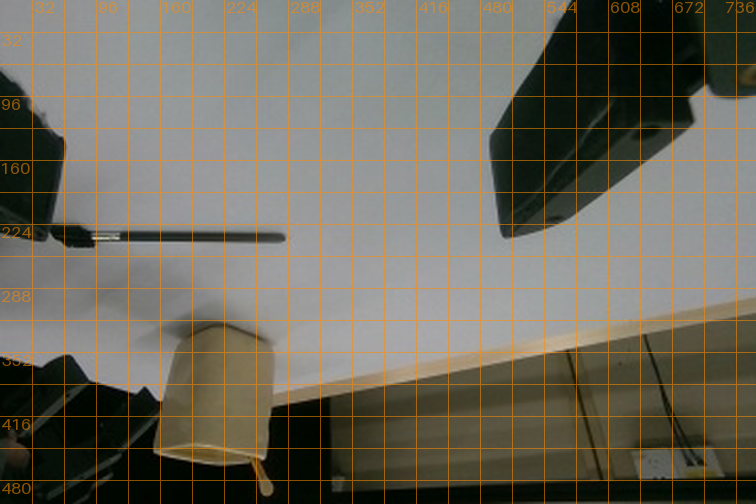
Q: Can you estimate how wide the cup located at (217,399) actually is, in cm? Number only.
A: 10
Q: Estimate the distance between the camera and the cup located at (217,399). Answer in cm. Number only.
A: 39
